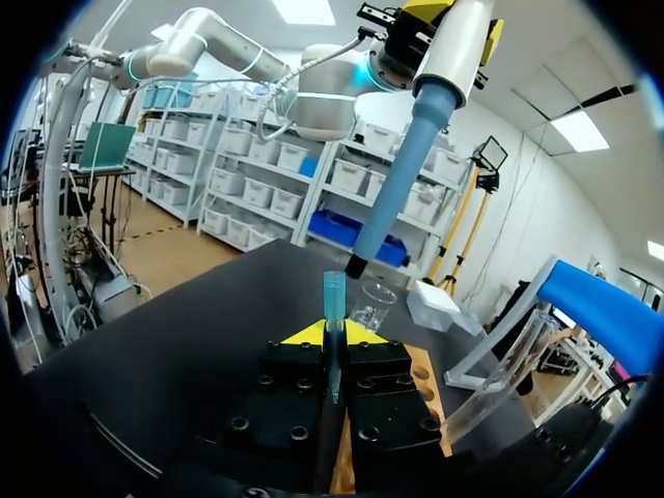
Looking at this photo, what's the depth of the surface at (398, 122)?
Around 6.7 feet.
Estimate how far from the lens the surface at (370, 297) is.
Around 1.1 feet.
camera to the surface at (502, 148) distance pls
Around 4.1 feet.
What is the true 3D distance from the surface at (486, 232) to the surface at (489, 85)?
Around 5.5 feet.
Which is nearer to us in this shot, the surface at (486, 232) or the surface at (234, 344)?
The surface at (234, 344).
